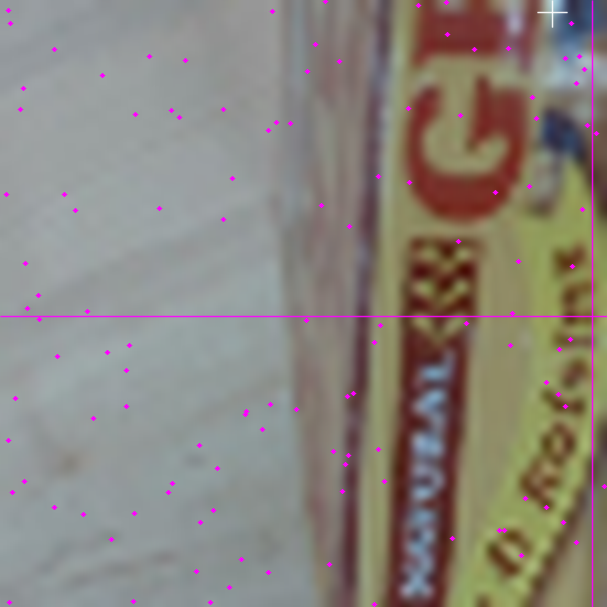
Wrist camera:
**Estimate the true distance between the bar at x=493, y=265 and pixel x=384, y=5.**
As the crow flies, the bar at x=493, y=265 to pixel x=384, y=5 is 2.8 centimeters.

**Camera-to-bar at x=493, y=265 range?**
Measured from the camera, the bar at x=493, y=265 is 17.2 centimeters away.

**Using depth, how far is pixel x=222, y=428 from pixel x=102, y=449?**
The Euclidean distance from pixel x=222, y=428 to pixel x=102, y=449 measures 2.9 centimeters.

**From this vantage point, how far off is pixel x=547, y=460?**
The range from the camera to pixel x=547, y=460 is 18.3 centimeters.

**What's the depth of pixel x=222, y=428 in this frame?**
The image puts pixel x=222, y=428 at a depth of 32.1 centimeters.

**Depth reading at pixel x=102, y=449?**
The z-distance from the camera to pixel x=102, y=449 is 32.0 centimeters.

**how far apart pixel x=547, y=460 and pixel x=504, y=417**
The distance from pixel x=547, y=460 to pixel x=504, y=417 is 0.8 centimeters.

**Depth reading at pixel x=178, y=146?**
Pixel x=178, y=146 lies at roughly 29.6 centimeters from the camera.

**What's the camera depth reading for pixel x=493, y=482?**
Judging by eye, pixel x=493, y=482 is 18.3 centimeters from the camera.

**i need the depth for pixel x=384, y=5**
Pixel x=384, y=5 is at a depth of 16.5 centimeters.

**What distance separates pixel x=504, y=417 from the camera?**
Pixel x=504, y=417 sits 18.0 centimeters from the camera.

